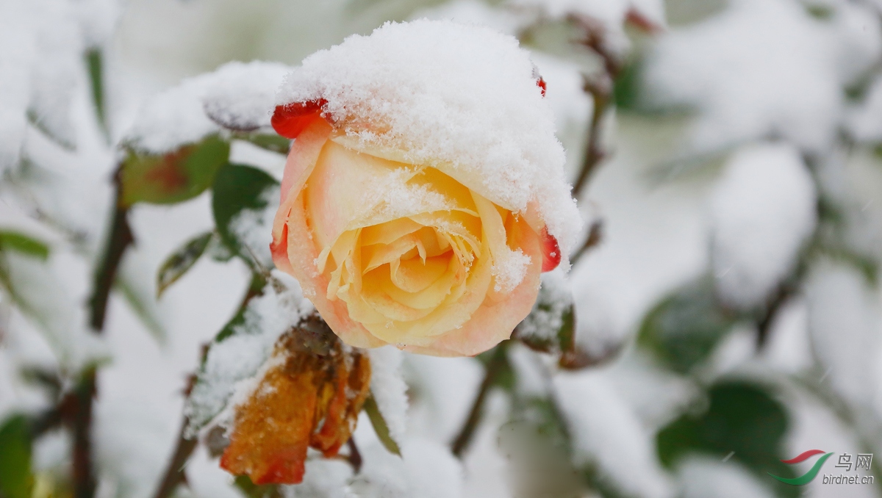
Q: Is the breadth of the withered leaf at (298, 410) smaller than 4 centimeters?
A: yes
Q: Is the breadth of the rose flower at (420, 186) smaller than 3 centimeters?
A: no
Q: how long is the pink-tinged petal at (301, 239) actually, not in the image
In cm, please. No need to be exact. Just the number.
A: 5
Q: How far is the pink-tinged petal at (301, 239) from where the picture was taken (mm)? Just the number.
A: 205
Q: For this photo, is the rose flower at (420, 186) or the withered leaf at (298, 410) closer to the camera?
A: rose flower
